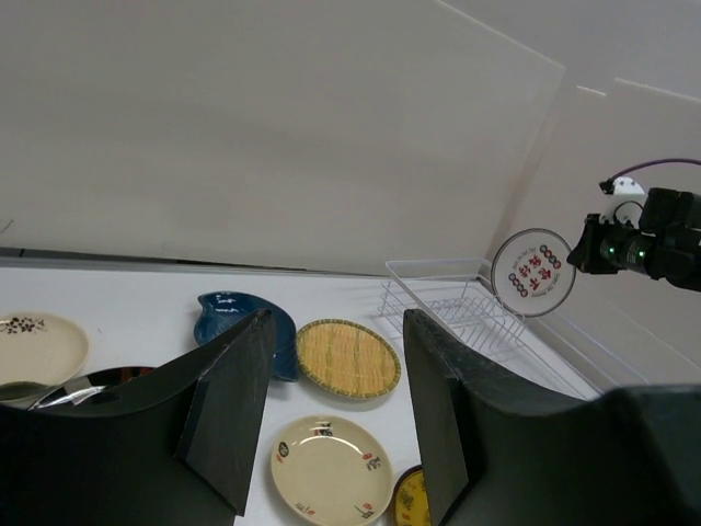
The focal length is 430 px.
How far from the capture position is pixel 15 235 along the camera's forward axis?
67.0 centimetres

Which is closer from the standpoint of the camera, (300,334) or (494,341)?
(300,334)

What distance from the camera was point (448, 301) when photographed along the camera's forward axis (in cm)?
100.2

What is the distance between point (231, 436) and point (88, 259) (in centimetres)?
75.9

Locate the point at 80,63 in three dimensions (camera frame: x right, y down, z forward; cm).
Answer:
(-37.9, -28.6, 58.8)

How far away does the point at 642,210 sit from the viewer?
656 mm

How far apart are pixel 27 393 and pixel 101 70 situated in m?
0.440

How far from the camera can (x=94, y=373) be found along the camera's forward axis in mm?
503

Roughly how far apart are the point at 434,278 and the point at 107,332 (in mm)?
742

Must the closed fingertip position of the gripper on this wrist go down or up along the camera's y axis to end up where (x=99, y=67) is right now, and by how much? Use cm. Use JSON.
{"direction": "up", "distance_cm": 30.2}

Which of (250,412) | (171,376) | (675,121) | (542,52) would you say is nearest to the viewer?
(171,376)

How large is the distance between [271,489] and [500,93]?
0.861 m

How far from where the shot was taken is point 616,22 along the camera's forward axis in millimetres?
925

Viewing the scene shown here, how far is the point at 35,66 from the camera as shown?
570mm

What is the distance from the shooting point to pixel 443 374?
0.088m

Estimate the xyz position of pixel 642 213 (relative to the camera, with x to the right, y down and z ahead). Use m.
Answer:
(0.412, -0.080, 0.606)

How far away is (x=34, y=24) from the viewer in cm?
54.8

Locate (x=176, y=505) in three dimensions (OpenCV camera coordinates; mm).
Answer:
(-31, 41, 73)

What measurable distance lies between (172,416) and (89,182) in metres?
0.738

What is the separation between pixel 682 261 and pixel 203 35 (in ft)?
2.399

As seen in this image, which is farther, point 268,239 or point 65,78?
point 268,239

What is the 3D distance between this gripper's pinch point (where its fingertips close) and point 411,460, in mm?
490

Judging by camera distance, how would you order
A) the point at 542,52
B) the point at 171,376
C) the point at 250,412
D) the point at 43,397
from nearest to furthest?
the point at 171,376
the point at 250,412
the point at 43,397
the point at 542,52

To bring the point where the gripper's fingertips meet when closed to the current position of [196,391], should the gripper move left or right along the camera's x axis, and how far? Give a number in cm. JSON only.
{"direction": "left", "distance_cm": 2.3}

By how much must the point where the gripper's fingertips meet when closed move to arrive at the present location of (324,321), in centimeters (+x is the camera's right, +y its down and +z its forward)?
(-4.4, 7.5, 59.8)

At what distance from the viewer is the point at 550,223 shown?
102.6cm

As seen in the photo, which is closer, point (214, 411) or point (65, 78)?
point (214, 411)
